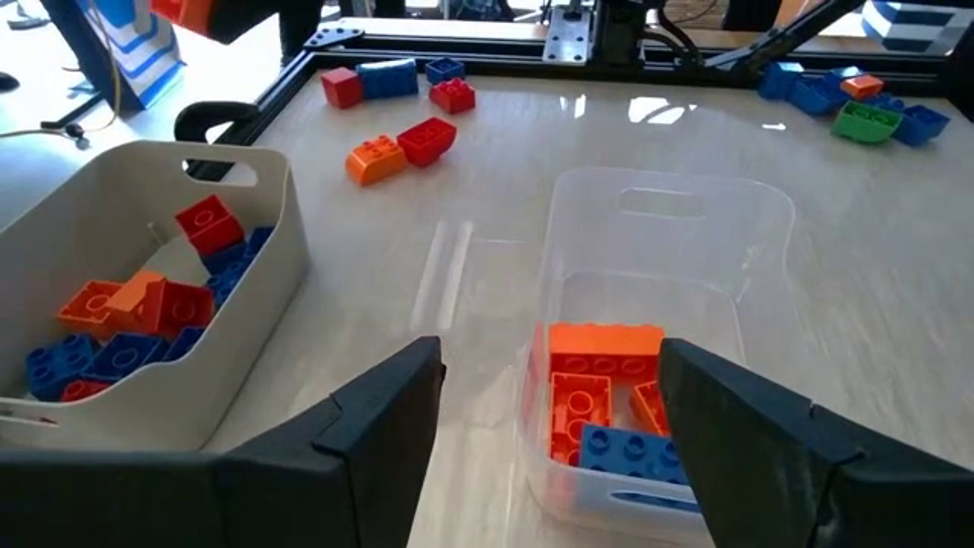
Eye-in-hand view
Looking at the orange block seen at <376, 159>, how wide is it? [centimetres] 5 cm.
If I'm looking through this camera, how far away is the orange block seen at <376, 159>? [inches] 17 in.
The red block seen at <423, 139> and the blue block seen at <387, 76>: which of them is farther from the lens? The blue block.
